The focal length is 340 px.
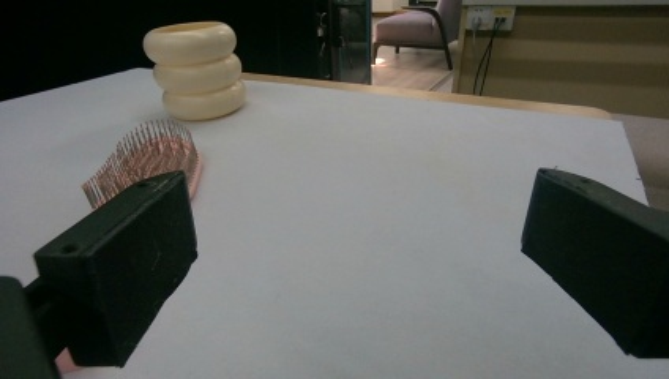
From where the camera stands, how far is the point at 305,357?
0.151 meters

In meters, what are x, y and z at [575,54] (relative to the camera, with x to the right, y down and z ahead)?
(0.888, -0.497, 1.253)

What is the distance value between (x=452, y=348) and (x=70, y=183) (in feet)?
1.084

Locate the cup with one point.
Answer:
[198, 70]

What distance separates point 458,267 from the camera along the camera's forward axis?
0.190m

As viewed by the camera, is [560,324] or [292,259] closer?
[560,324]

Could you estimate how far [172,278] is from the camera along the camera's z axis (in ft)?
0.262

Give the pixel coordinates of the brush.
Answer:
[150, 153]

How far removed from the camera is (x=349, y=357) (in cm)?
15.0

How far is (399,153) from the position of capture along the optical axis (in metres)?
0.311

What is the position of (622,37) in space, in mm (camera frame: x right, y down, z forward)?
(988, -521, 1168)

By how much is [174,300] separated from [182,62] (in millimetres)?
285

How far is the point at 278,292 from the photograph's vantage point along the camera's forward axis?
0.184m

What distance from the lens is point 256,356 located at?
15.3cm

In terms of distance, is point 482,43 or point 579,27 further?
point 482,43

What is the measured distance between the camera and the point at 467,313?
164 millimetres

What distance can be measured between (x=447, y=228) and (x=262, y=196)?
13.7 centimetres

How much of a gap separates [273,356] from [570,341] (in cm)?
13.0
